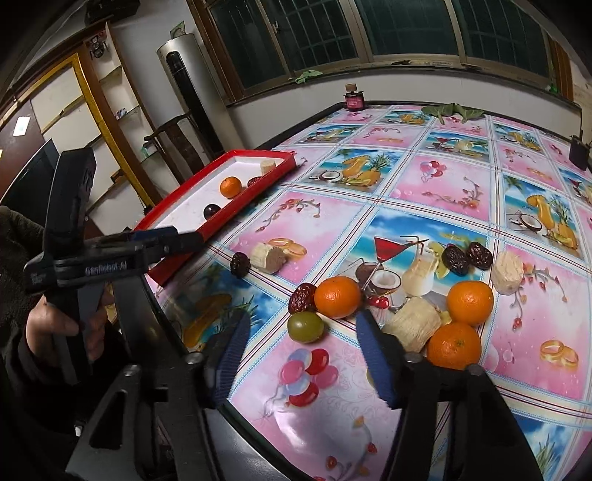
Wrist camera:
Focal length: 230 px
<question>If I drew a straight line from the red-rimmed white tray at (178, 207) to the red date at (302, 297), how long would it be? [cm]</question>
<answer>Roughly 37.6 centimetres in a straight line.</answer>
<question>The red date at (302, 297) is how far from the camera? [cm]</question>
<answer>About 17.5 centimetres.</answer>
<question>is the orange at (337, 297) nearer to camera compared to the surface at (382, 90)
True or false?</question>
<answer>true</answer>
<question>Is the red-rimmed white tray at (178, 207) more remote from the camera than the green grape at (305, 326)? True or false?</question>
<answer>true</answer>
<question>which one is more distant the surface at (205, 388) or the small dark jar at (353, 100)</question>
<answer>That's the small dark jar at (353, 100).</answer>
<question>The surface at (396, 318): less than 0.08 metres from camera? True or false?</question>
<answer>false</answer>
